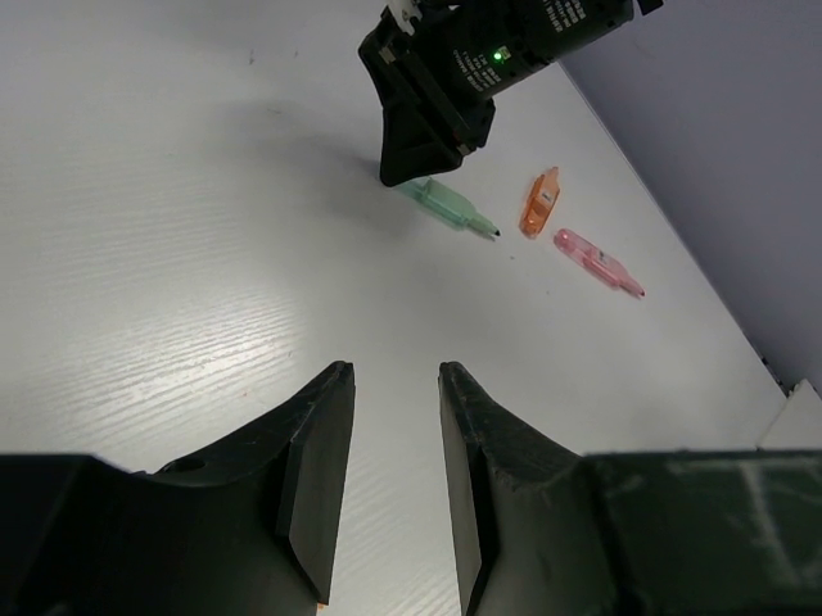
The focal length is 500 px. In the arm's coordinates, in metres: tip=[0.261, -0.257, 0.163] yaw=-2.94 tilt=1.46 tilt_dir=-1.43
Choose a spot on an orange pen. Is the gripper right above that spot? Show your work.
Orange pen: pixel (543, 195)
Going straight down, the gripper lands at: (265, 481)
Offset right in the image ≈ 0.222 m
Offset up in the image ≈ 0.291 m
Image right, in the arm's axes = (cos(yaw), sin(yaw)) = (cos(-2.94), sin(-2.94)) = (-0.980, -0.200)
Image up, in the arm's axes = (-sin(yaw), cos(yaw)) = (0.200, -0.980)
Move = offset right × image right + offset up × image up = 0.222 × (-0.980, -0.200) + 0.291 × (0.200, -0.980) = (-0.159, -0.330) m
Goal = tip + move = (0.261, -0.257) + (-0.159, -0.330) = (0.102, -0.587) m
Distance to move = √((-0.159)² + (-0.330)²) = 0.366 m
Lined up (within 0.02 m)? 0.366 ≥ 0.02, so no
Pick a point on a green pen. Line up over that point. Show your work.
Green pen: pixel (446, 204)
Going straight down, the gripper lands at: (265, 481)
Offset right in the image ≈ 0.111 m
Offset up in the image ≈ 0.234 m
Image right, in the arm's axes = (cos(yaw), sin(yaw)) = (cos(-2.94), sin(-2.94)) = (-0.980, -0.200)
Image up, in the arm's axes = (-sin(yaw), cos(yaw)) = (0.200, -0.980)
Move = offset right × image right + offset up × image up = 0.111 × (-0.980, -0.200) + 0.234 × (0.200, -0.980) = (-0.062, -0.252) m
Goal = tip + move = (0.261, -0.257) + (-0.062, -0.252) = (0.199, -0.509) m
Distance to move = √((-0.062)² + (-0.252)²) = 0.260 m
Lined up before moving (within 0.02 m)? 0.260 ≥ 0.02, so no
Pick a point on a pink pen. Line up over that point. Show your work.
Pink pen: pixel (600, 263)
Going straight down, the gripper lands at: (265, 481)
Offset right in the image ≈ 0.288 m
Offset up in the image ≈ 0.236 m
Image right, in the arm's axes = (cos(yaw), sin(yaw)) = (cos(-2.94), sin(-2.94)) = (-0.980, -0.200)
Image up, in the arm's axes = (-sin(yaw), cos(yaw)) = (0.200, -0.980)
Move = offset right × image right + offset up × image up = 0.288 × (-0.980, -0.200) + 0.236 × (0.200, -0.980) = (-0.235, -0.289) m
Goal = tip + move = (0.261, -0.257) + (-0.235, -0.289) = (0.026, -0.546) m
Distance to move = √((-0.235)² + (-0.289)²) = 0.372 m
Lined up before moving (within 0.02 m)? 0.372 ≥ 0.02, so no
